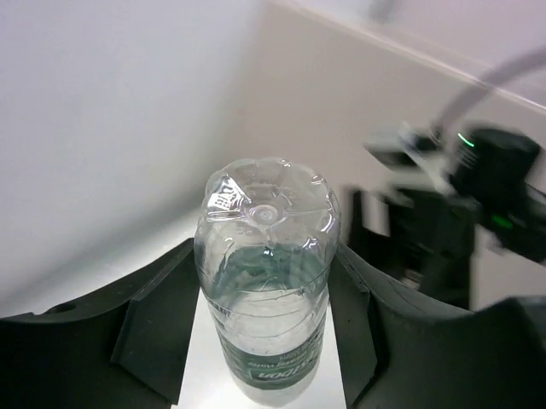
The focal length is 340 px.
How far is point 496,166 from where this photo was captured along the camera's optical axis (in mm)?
315

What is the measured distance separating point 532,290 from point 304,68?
75.8 cm

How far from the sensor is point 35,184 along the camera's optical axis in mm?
505

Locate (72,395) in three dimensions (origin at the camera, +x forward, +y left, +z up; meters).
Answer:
(0.062, 0.038, -0.036)

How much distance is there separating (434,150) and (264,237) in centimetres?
24.5

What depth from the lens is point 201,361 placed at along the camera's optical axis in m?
0.612

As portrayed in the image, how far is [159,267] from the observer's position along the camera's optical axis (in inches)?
4.22

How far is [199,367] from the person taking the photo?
0.603m

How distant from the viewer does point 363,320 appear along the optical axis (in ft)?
0.264

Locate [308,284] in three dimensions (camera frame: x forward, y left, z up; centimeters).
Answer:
(12.4, -1.2, -2.9)

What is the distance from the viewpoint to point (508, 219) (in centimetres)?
33.6

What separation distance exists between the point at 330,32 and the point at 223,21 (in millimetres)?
251

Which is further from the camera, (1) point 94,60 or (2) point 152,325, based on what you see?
(1) point 94,60

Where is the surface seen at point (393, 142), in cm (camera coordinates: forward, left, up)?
(32.3, -11.4, 6.0)

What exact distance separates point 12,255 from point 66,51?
12.96 inches

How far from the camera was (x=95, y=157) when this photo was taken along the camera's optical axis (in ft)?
1.888

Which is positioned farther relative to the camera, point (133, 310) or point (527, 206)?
point (527, 206)

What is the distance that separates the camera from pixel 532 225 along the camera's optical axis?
0.328 metres

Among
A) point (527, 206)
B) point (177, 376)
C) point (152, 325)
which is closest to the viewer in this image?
point (152, 325)

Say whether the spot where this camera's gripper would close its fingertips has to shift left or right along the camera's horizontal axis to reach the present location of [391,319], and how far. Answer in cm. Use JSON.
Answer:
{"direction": "right", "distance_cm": 2.8}

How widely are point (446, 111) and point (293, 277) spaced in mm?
735

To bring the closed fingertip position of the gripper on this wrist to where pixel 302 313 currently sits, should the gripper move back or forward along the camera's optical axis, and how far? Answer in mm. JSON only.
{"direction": "back", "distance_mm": 19}

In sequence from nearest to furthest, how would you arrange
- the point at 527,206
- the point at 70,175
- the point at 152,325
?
the point at 152,325 < the point at 527,206 < the point at 70,175

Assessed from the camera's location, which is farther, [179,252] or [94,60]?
[94,60]

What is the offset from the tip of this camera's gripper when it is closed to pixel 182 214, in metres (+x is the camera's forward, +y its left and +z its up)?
(0.758, 0.247, -0.007)

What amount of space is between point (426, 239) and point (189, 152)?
625 millimetres

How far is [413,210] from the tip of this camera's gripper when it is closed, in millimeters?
224
